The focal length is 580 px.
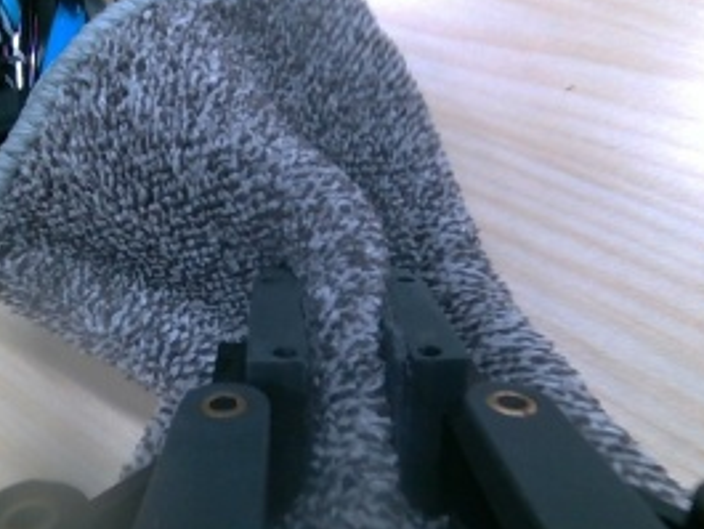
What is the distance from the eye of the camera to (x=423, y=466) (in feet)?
0.246

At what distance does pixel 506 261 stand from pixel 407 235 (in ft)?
0.134

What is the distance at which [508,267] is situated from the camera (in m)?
0.138

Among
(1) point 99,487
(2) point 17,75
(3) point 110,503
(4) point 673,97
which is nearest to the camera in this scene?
(3) point 110,503

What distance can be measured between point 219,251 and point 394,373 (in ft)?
0.129

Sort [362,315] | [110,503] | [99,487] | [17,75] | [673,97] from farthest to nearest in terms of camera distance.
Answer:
[673,97], [17,75], [99,487], [362,315], [110,503]

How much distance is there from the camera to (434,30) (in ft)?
0.584

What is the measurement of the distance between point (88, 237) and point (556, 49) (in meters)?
0.141

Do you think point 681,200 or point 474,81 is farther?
point 474,81

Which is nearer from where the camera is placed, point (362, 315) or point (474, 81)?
point (362, 315)

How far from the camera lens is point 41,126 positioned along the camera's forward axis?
0.091m

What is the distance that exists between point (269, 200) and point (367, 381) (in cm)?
3.6

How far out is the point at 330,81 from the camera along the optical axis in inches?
4.46

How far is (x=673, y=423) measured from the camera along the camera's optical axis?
12.1 cm

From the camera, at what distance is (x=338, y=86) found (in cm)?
11.4

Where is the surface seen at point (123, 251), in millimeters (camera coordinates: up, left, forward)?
(2, 40, 98)

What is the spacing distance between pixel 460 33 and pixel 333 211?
106 mm

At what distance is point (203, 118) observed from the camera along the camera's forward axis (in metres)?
0.098

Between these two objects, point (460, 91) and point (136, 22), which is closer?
point (136, 22)

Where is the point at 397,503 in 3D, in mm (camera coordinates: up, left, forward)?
(-31, -6, 75)

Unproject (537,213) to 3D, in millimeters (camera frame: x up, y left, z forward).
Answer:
(12, -44, 145)

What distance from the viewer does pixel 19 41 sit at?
5.58 inches

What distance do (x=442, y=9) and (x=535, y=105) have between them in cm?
4.6
